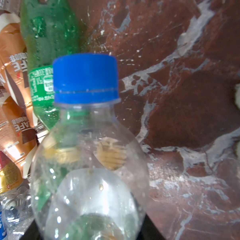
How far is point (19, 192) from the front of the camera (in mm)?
208

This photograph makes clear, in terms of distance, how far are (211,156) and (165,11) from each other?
124 mm

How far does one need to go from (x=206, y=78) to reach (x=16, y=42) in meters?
0.20

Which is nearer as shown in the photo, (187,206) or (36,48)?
(36,48)

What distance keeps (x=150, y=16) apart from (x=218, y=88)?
83 mm

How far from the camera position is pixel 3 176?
19.2 cm

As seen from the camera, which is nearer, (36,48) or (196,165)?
(36,48)

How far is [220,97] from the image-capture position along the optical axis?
0.13 m

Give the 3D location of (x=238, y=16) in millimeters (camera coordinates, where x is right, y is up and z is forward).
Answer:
(81, 69, 118)

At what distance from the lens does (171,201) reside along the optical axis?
0.15 meters

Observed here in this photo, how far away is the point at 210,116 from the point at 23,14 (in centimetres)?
18.9

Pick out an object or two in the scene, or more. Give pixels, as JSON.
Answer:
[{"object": "clear blue-capped bottle", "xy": [86, 128]}]

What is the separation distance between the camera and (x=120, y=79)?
15.1cm

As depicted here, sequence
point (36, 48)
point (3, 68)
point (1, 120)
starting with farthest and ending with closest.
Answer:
point (1, 120)
point (3, 68)
point (36, 48)

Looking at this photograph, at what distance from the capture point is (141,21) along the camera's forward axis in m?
0.14

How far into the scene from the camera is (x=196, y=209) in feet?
0.47

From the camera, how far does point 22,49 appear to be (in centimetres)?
14.2

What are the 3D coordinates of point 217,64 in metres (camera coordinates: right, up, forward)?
(0.073, 0.040, 0.125)
